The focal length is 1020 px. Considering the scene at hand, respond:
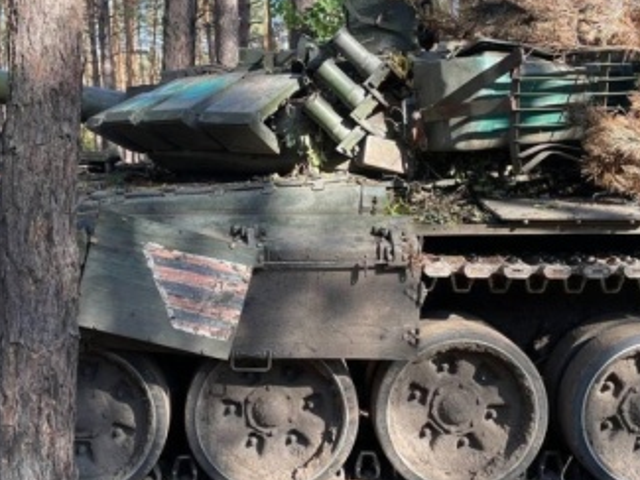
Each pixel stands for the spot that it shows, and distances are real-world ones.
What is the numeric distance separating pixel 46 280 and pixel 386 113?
2682mm

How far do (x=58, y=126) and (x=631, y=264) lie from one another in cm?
335

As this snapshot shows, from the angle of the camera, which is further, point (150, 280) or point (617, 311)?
point (617, 311)

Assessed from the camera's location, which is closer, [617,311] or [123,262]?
[123,262]

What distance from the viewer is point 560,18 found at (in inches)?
248

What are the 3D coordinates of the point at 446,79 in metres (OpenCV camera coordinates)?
(0.73, -0.93, 5.96)

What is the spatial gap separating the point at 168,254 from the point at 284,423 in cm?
133

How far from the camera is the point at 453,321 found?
6.23 meters

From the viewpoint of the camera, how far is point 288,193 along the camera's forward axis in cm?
584

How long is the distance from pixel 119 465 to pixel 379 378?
1.63 metres

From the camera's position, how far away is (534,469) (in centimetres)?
649

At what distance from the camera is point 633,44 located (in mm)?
6218

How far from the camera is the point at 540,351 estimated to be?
267 inches

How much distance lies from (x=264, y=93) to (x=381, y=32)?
1230mm

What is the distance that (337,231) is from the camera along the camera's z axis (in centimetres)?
578

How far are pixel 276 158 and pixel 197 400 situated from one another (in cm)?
155

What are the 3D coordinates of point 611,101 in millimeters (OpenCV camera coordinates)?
(1771, -844, 6316)

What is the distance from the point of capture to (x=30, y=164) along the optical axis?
4.51 m

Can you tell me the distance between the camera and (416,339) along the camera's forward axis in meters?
5.81

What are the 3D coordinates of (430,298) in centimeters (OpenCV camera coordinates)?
(71, 37, 659)
